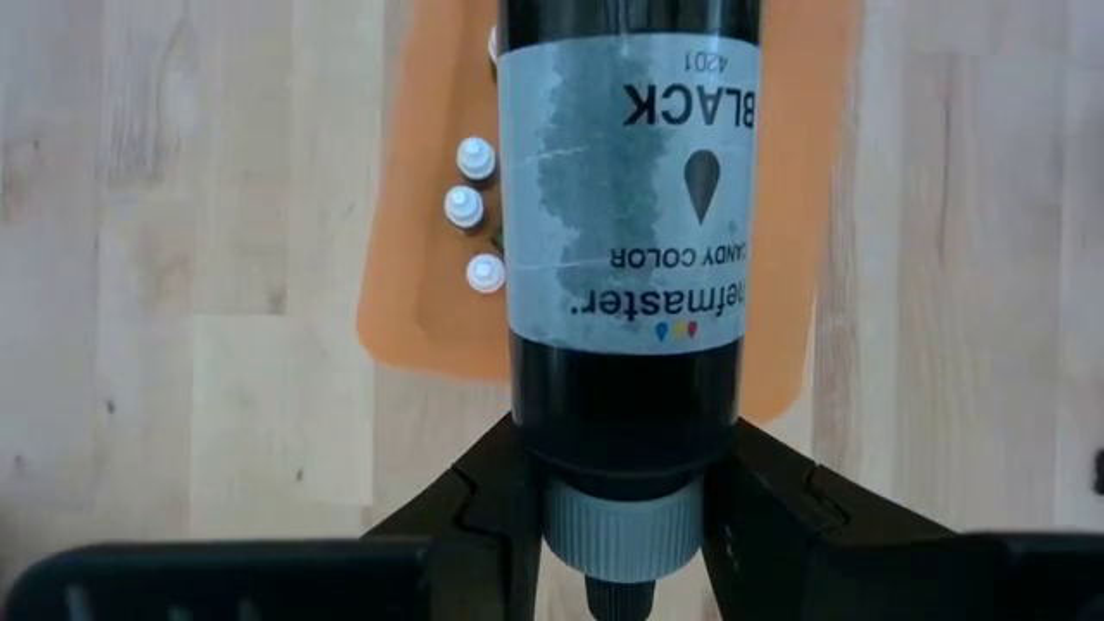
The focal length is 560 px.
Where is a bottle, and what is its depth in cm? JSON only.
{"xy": [627, 71], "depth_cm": 6.4}
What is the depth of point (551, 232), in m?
0.072
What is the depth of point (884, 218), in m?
0.304
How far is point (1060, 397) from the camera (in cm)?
31.1
